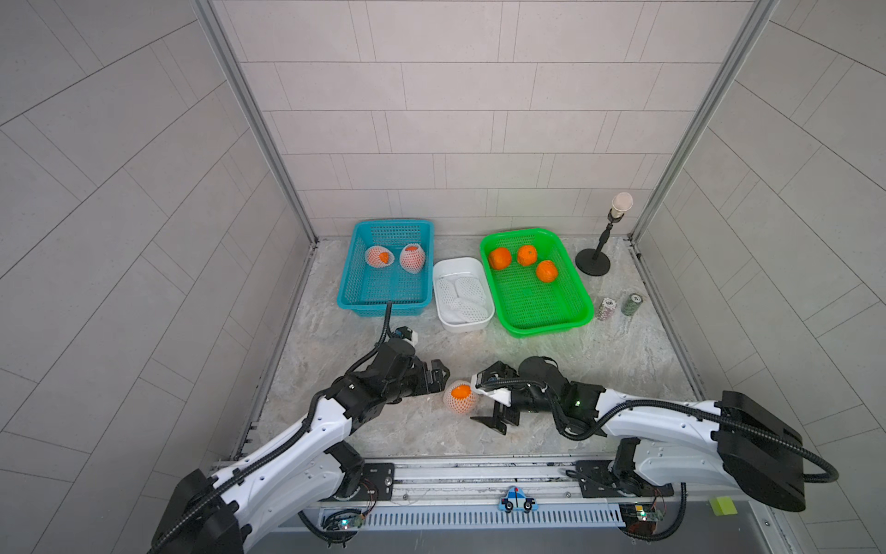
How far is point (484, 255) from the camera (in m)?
1.055
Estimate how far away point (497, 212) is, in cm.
118.7
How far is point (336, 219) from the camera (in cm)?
119.8
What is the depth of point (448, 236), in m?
1.239
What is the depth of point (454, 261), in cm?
106.7
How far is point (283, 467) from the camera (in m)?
0.454
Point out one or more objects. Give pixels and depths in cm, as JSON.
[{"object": "netted orange near right", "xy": [500, 258], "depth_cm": 108.1}, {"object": "netted orange middle right", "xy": [527, 255], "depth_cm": 109.6}, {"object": "black stand with bulb", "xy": [595, 262], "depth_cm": 113.4}, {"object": "netted orange back left", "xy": [379, 253], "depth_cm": 107.6}, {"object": "netted orange back right", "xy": [412, 256], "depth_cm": 106.5}]
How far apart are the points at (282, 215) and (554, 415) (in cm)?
95.0
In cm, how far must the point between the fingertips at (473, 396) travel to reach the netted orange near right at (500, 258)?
45.8
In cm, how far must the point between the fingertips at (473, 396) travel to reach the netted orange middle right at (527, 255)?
50.1
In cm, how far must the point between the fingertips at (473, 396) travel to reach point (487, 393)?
11.1
